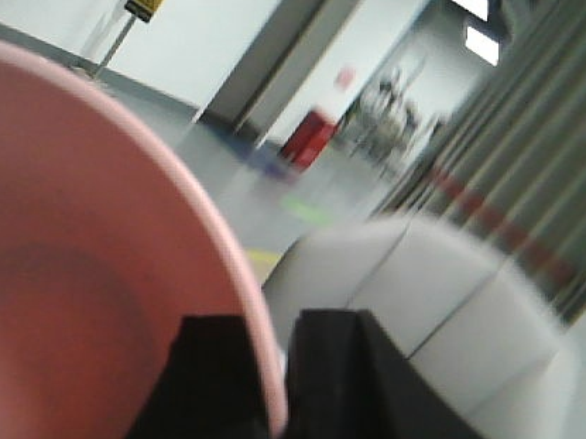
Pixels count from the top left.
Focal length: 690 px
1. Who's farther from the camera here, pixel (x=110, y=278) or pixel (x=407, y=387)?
Pixel (x=110, y=278)
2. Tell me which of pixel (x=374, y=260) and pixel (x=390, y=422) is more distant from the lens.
Pixel (x=374, y=260)
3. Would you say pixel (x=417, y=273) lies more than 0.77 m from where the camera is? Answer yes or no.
Yes
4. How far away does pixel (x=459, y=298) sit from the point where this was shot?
1.146 m
